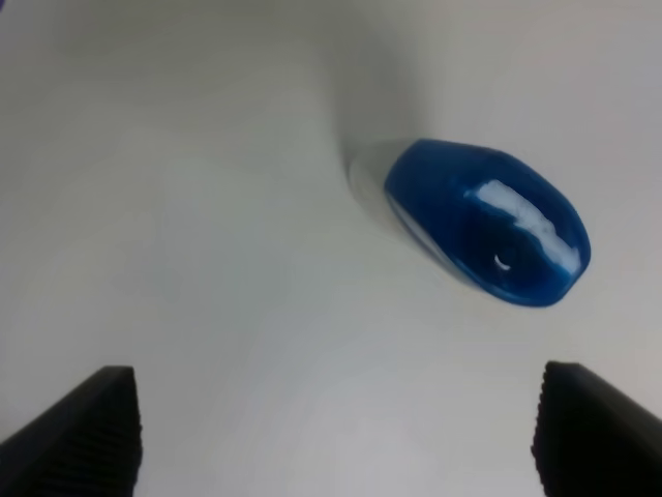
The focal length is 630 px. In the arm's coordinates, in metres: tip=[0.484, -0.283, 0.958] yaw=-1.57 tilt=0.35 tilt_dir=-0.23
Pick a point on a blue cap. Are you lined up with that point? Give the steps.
Blue cap: pixel (485, 222)
Where the gripper would land: (291, 288)
Error right in the image ≈ 0.043 m
Error up in the image ≈ 0.035 m
Image right, in the arm's axes = (cos(yaw), sin(yaw)) = (cos(-1.57), sin(-1.57)) = (0.001, -1.000)
Image up, in the arm's axes = (-sin(yaw), cos(yaw)) = (1.000, 0.001)
Move = error right · image right + error up · image up = 0.043 · (0.001, -1.000) + 0.035 · (1.000, 0.001) = (0.035, -0.043) m
Goal = tip + move = (0.484, -0.283) + (0.035, -0.043) = (0.519, -0.326) m
Distance to move = √(0.035² + (-0.043)²) = 0.055 m
Lined up (within 0.02 m)? 0.055 ≥ 0.02, so no
